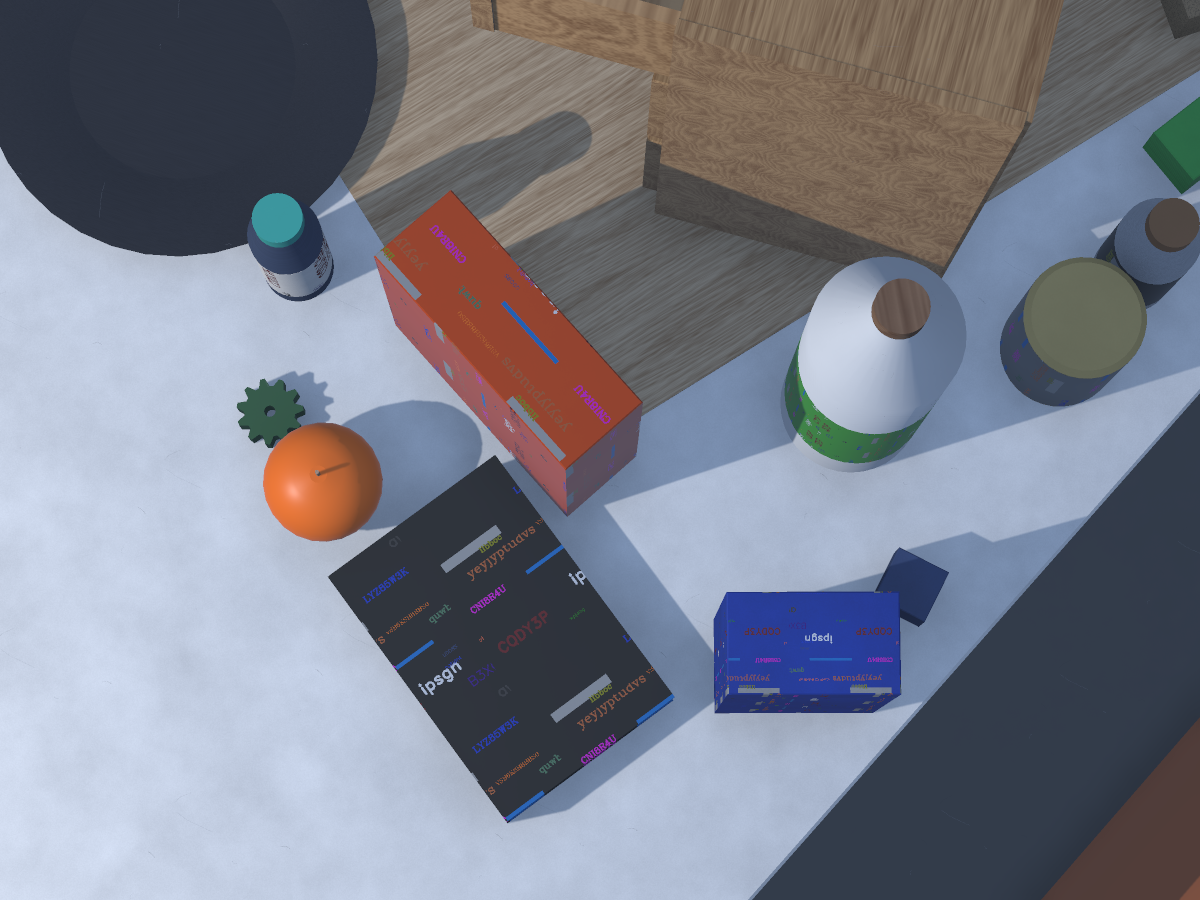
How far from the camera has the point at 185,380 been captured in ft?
6.200

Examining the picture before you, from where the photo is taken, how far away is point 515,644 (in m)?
1.836

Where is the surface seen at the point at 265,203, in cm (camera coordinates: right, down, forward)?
(-19.7, -14.5, 176.6)

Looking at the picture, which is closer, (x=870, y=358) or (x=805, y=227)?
(x=870, y=358)

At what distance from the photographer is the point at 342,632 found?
1866 millimetres

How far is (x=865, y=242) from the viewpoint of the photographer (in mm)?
1830

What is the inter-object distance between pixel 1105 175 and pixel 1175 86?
0.246 feet

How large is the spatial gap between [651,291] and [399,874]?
1.305 ft

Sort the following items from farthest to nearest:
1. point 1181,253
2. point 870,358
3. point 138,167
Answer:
1. point 138,167
2. point 1181,253
3. point 870,358

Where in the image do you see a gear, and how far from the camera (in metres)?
[265,404], 1.872 metres

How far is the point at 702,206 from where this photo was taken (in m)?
1.854

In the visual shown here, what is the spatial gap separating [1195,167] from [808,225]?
0.253m

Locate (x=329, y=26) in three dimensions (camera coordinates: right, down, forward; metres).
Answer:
(-0.173, -0.270, 1.912)

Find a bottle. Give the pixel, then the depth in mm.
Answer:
[871,363], 1623 mm

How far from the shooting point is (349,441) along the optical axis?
5.995 ft

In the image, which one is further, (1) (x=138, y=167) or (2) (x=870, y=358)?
(1) (x=138, y=167)

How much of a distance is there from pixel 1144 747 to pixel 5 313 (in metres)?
1.308

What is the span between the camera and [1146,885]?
230.1 cm

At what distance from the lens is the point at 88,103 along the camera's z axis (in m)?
1.910
